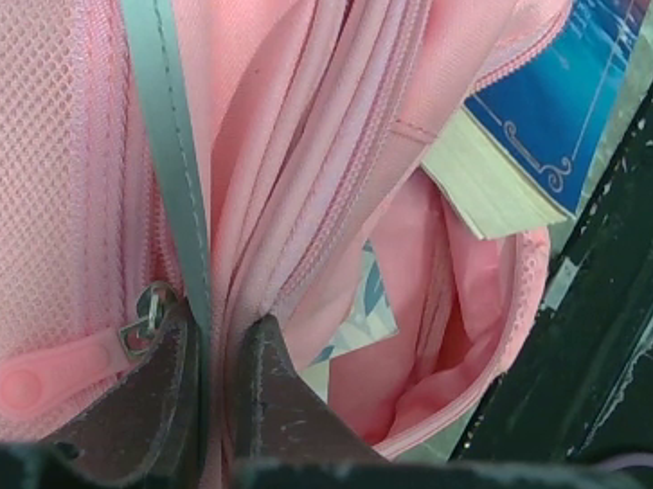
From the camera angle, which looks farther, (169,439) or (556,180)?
(556,180)

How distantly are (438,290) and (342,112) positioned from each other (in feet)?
0.51

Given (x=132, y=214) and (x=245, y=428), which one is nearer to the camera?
(x=245, y=428)

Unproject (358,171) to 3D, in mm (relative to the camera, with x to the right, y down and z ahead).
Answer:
(7, -15, 149)

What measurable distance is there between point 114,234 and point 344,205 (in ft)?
0.17

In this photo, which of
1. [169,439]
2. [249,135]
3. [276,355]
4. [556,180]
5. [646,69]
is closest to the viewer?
[169,439]

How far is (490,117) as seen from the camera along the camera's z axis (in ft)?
0.78

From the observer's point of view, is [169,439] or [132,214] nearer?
[169,439]

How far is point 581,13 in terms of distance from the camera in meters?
0.28

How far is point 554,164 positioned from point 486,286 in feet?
0.18

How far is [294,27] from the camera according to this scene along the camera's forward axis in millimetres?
143

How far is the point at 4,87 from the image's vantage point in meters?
0.15

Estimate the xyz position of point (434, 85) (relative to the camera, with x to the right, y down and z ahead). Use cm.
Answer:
(2.3, -3.5, 15.8)

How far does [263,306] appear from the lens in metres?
0.14

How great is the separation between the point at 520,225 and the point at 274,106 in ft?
0.47

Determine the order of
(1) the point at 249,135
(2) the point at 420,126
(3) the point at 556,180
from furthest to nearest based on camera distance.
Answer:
(3) the point at 556,180 → (2) the point at 420,126 → (1) the point at 249,135

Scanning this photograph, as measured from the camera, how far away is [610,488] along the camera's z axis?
0.04 m

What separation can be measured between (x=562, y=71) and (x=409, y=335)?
0.373 feet

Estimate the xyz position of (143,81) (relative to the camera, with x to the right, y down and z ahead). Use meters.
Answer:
(-0.036, -0.032, 0.134)

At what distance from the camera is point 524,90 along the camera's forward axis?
250 mm

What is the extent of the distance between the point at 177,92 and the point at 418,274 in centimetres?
17.0

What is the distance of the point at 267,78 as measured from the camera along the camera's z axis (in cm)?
14.2

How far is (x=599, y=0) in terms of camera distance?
29.2 cm
